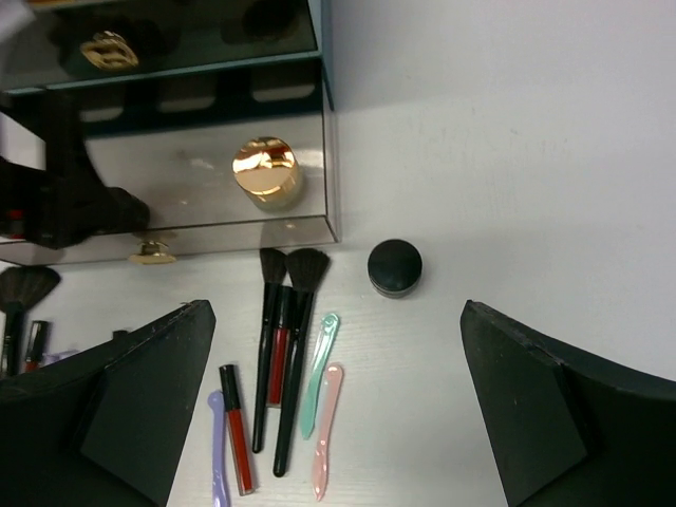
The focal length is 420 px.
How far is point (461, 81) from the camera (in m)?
0.420
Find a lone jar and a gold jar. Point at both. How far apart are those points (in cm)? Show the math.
Lone jar: at (395, 266), depth ≈ 34.4 cm
Gold jar: at (266, 169), depth ≈ 36.0 cm
Gap across the image ≈ 13.7 cm
Depth gap = 36.0 - 34.4 = 1.6 cm
Total distance = √(gap across the image² + depth gap²) = √(13.7² + 1.6²) = 13.8 cm
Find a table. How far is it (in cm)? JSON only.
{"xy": [528, 158], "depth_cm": 38.7}
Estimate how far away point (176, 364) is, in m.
0.118
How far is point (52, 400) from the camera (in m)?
0.068
